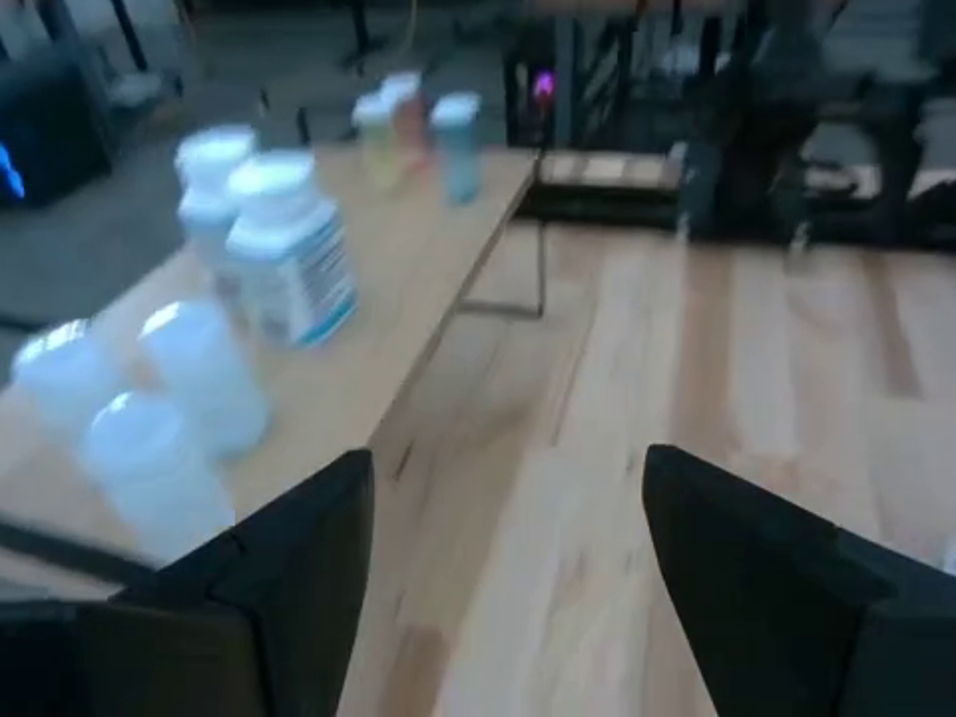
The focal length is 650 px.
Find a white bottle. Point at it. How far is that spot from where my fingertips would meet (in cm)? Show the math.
Where the fingertips would meet: at (508, 478), depth ≈ 11.0 cm
White bottle: at (200, 361), depth ≈ 23.9 cm
Forward = object depth - fingertip depth = 23.9 - 11.0 = 12.9 cm
Right of the fingertips ≈ -10.2 cm
Down from the fingertips ≈ -2.1 cm
Straight-line distance = sqrt(forward^2 + right^2 + down^2) = sqrt(12.9^2 + (-10.2)^2 + (-2.1)^2) = 16.6 cm
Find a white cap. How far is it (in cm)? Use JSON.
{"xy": [457, 106], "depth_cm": 40.8}
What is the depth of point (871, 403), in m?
0.46
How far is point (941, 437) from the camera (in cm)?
42.7
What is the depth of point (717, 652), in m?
0.08
